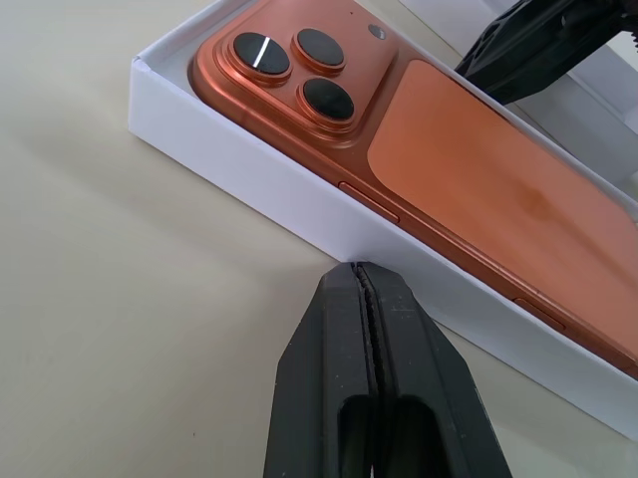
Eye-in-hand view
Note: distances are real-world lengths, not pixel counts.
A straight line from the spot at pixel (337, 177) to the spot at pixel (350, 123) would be 0.014 metres long.
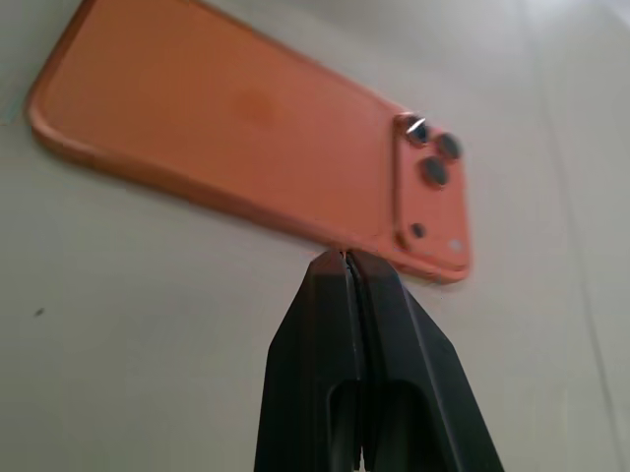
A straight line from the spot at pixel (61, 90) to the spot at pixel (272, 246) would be 0.083 metres long.
